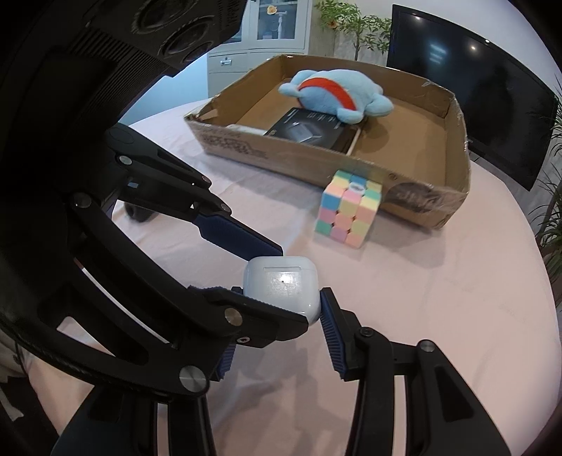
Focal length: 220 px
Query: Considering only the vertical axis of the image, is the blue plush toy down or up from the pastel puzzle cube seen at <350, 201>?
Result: Up
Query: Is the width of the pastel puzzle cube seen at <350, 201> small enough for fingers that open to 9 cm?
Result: Yes
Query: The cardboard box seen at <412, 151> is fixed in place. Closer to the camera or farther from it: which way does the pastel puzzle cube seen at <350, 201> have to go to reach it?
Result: Farther
